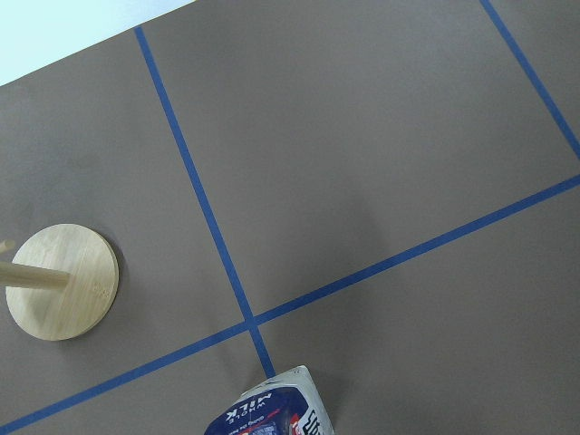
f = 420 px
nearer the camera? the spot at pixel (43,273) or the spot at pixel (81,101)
spot at pixel (43,273)
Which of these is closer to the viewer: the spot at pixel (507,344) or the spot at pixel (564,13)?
spot at pixel (507,344)
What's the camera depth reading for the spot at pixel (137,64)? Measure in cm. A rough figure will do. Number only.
52
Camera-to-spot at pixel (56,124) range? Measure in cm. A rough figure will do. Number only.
52
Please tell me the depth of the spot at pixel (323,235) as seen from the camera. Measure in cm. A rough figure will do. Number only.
46
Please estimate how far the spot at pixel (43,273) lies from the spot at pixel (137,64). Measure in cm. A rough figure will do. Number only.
27
